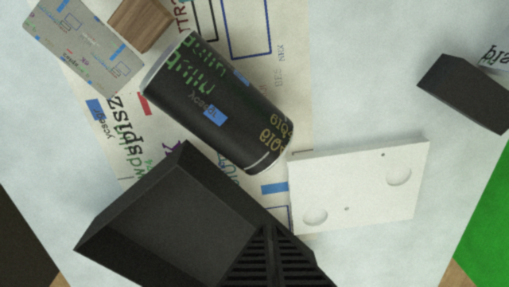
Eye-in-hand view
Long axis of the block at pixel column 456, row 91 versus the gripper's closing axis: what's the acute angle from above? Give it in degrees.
27°
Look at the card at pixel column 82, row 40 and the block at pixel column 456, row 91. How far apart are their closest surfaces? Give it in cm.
27 cm
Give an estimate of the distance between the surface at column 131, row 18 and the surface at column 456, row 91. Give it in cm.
29 cm
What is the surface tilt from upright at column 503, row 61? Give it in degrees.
0°
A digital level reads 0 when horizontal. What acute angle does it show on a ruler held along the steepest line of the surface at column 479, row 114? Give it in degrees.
0°
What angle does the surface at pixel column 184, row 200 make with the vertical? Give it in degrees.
90°
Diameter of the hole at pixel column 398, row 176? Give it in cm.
3 cm
